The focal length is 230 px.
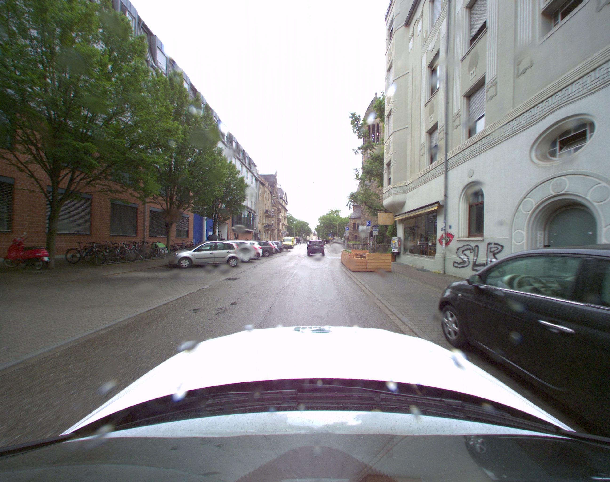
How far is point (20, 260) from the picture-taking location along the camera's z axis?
872 centimetres

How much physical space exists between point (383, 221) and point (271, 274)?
9.90m

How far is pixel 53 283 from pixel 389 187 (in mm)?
17147

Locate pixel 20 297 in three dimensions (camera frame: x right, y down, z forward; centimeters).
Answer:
(-703, 140, 556)

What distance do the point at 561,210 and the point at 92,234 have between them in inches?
860

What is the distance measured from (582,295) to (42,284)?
11578 millimetres

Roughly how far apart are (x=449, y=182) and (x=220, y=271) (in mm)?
11557

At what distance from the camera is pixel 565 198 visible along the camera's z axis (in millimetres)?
5494

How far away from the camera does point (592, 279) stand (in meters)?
1.74

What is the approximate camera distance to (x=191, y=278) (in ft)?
31.2

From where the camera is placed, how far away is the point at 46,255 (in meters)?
8.59

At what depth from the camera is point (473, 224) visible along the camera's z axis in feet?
30.6

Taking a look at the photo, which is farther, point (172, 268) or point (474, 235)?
point (172, 268)

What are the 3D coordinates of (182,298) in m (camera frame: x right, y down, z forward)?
(-3.54, 1.62, 6.38)

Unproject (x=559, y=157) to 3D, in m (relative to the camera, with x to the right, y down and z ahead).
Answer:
(6.44, -2.08, 5.86)

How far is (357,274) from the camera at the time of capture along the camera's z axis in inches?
420

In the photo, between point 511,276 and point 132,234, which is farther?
point 132,234

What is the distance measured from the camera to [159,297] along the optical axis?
6.26 m

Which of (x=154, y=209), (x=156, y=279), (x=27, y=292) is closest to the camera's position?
(x=27, y=292)

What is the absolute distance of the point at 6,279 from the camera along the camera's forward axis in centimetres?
720

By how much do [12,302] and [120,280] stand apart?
3.15 metres

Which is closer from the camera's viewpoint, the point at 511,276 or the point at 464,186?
the point at 511,276

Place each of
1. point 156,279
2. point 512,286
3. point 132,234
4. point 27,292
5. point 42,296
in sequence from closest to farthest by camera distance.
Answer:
point 512,286 → point 42,296 → point 27,292 → point 156,279 → point 132,234
